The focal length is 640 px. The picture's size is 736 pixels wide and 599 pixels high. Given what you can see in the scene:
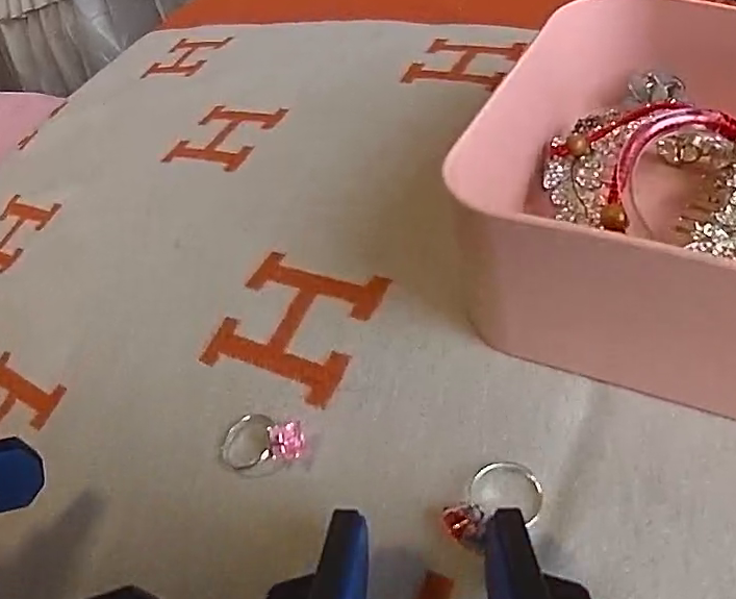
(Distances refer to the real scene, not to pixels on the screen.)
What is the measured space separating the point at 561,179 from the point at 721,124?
5.2 cm

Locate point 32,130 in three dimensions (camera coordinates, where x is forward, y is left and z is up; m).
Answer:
(0.341, 0.205, 0.106)

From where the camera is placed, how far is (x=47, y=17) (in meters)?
1.362

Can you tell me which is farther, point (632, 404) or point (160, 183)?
point (160, 183)

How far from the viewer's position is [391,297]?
177mm

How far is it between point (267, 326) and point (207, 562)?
0.229 feet

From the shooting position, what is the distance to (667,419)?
13.2cm

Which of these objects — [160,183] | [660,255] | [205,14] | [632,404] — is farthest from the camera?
[205,14]

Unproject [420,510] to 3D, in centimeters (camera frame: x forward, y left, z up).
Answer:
(13.3, -1.1, -4.6)

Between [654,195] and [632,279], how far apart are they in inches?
3.03

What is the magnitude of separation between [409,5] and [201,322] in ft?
0.728

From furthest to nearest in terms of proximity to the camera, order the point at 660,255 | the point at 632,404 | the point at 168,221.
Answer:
the point at 168,221 → the point at 632,404 → the point at 660,255

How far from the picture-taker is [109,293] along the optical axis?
212 millimetres

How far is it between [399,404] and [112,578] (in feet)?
0.278

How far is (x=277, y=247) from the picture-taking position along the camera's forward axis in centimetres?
20.4

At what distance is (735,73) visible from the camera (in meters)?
0.183

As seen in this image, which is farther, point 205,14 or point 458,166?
point 205,14

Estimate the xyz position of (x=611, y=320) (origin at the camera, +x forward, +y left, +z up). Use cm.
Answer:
(12.6, -5.1, -0.4)

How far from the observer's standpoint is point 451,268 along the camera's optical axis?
0.180 metres

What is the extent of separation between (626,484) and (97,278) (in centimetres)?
18.8

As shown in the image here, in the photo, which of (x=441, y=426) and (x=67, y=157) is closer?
(x=441, y=426)

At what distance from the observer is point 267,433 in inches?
6.14

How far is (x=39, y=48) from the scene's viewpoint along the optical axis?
4.798 ft
